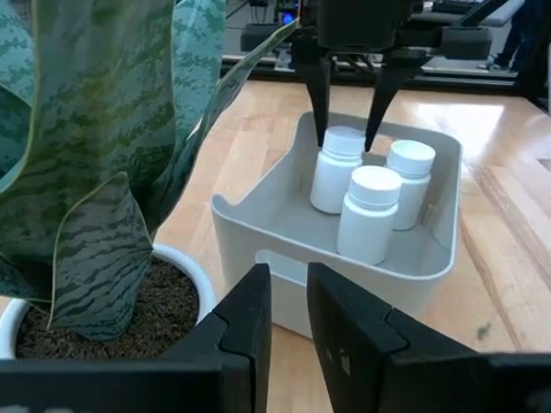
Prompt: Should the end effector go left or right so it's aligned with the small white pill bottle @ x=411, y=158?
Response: Right, I think.

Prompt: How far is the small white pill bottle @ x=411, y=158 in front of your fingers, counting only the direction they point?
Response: I'd say 7.4 inches.

